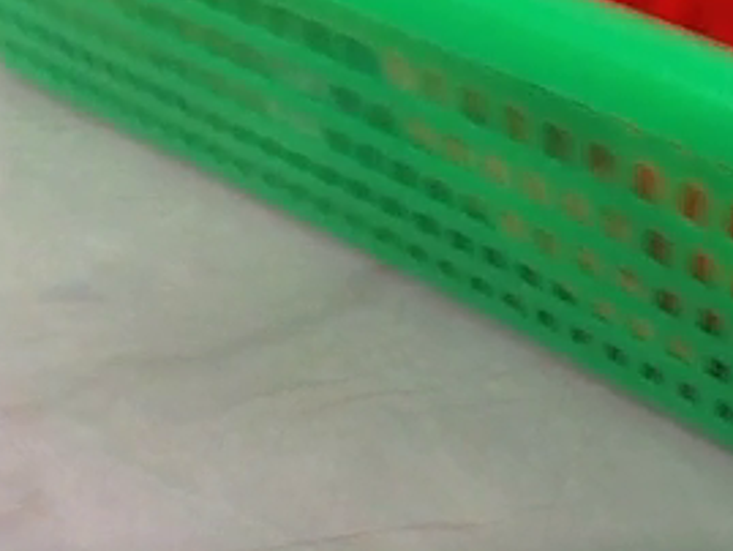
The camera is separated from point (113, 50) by 0.227 m.
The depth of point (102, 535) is 0.191 m.
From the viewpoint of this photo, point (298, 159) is 0.215 m away.
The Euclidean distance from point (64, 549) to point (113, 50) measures 0.104 m.
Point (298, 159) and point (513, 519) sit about 0.081 m from each other.
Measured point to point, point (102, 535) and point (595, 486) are 0.092 m apart.
